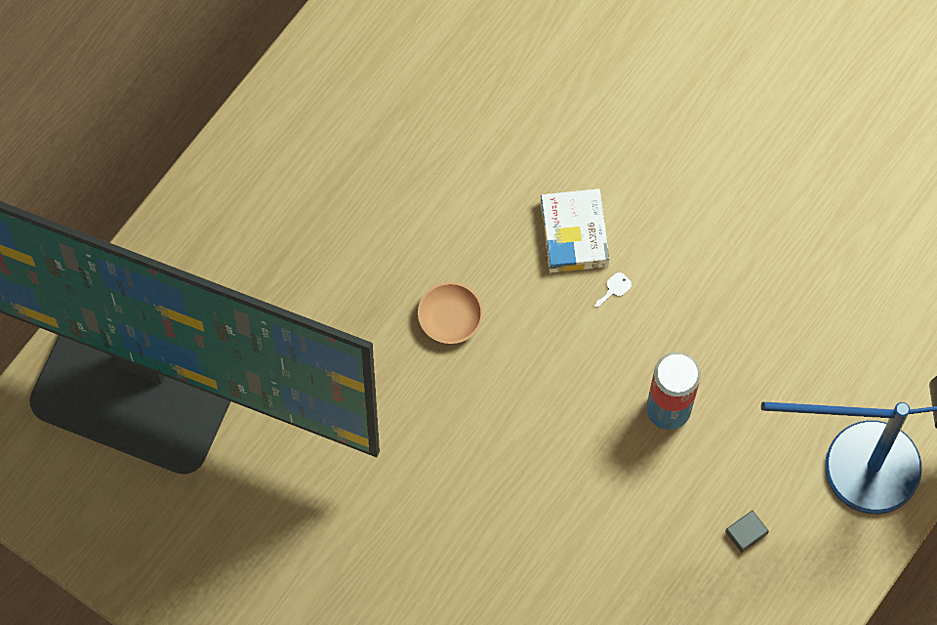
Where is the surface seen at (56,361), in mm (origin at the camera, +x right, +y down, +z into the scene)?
(-485, 58, 3353)

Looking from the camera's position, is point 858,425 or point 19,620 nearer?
point 858,425

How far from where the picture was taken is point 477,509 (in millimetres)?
3308

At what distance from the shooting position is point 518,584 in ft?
10.75

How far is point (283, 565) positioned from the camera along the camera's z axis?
129.23 inches

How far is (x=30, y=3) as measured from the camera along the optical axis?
13.916ft

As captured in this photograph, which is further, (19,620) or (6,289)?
(19,620)

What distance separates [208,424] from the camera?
10.921ft

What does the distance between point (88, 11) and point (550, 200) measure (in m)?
1.11

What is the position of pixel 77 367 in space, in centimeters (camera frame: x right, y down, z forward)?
(-45.9, 6.5, 335.0)

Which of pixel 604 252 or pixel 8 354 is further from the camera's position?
pixel 8 354

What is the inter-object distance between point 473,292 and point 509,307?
1.92 inches

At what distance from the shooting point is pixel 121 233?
3.42 metres

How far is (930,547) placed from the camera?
3.97m

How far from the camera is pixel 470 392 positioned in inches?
132.12

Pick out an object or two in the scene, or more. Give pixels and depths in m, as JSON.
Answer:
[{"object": "can", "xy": [672, 391], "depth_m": 3.218}, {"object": "bowl", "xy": [450, 312], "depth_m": 3.385}]

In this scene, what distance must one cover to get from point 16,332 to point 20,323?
15mm

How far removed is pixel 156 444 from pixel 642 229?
0.64 m
